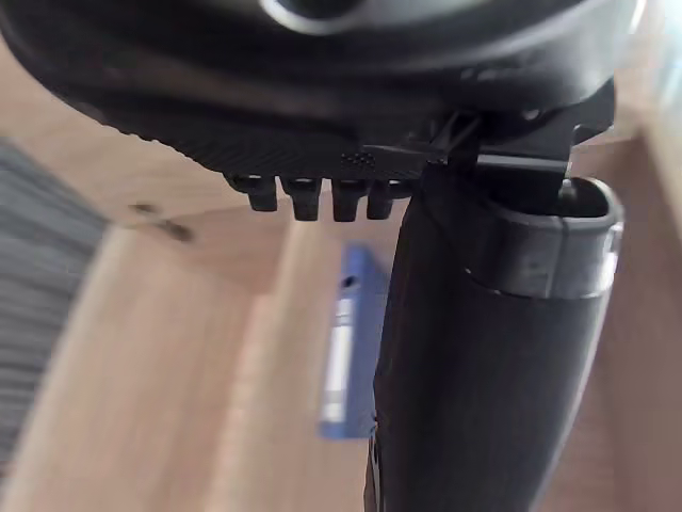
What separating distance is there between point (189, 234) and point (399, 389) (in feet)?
1.765

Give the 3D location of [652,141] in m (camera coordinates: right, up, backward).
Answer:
(0.242, 0.107, -0.257)

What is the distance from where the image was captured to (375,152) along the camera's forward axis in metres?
0.064

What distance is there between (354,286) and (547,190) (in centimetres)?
37.8

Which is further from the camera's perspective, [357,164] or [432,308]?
[357,164]

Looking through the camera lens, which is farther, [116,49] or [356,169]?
[356,169]

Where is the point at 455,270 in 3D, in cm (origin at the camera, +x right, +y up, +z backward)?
(1.5, 0.0, -4.8)

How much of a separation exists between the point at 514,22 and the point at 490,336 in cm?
3.9

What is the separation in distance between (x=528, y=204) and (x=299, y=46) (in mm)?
39

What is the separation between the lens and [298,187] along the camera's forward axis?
143 millimetres

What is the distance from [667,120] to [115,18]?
1.226ft

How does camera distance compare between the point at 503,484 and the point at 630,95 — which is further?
the point at 630,95

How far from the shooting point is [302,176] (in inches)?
3.29

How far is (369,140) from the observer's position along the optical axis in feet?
0.185

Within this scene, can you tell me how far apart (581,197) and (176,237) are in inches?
22.72

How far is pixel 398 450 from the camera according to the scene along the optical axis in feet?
0.201

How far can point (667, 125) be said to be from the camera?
257mm

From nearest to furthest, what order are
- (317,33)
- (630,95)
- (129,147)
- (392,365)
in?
(317,33) → (392,365) → (630,95) → (129,147)

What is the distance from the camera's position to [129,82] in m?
0.043

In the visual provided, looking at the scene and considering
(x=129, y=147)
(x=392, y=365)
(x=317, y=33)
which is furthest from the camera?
(x=129, y=147)

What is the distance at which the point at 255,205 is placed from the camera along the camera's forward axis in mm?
154

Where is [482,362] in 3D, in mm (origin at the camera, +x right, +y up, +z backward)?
(19, -13, -47)

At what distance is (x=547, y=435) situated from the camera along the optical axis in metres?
0.048
